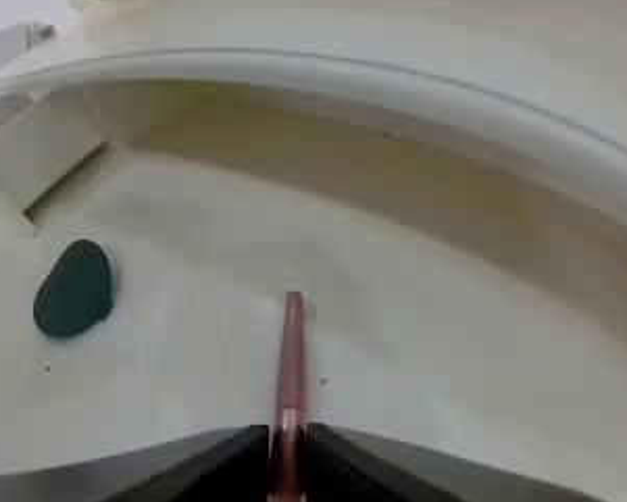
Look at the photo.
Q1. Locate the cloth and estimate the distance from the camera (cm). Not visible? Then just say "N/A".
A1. N/A

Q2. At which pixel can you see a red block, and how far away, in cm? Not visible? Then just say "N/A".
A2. N/A

